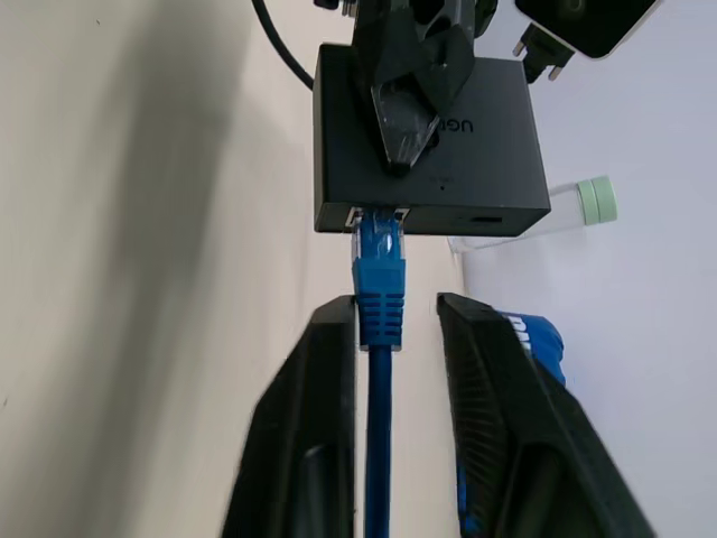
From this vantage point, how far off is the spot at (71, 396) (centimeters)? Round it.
14

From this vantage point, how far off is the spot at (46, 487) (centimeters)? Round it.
13

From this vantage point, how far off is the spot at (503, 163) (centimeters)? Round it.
11

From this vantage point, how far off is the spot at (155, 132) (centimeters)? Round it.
20

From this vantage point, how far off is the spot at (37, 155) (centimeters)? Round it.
14

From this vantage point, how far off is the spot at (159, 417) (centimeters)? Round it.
17

